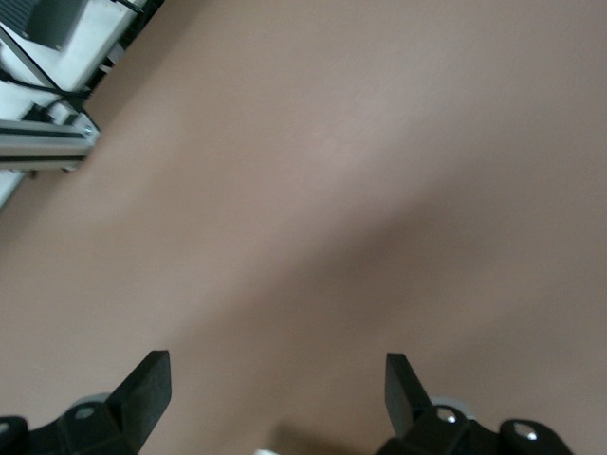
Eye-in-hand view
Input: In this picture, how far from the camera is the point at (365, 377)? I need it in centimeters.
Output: 46.9 centimeters.
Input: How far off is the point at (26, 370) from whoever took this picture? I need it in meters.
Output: 0.576 meters.
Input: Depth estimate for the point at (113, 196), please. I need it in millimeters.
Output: 486 millimeters.
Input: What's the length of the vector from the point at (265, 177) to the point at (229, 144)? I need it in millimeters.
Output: 58 millimeters.
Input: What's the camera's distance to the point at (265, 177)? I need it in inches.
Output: 17.4 inches.
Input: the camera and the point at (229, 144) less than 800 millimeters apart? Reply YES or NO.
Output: YES.
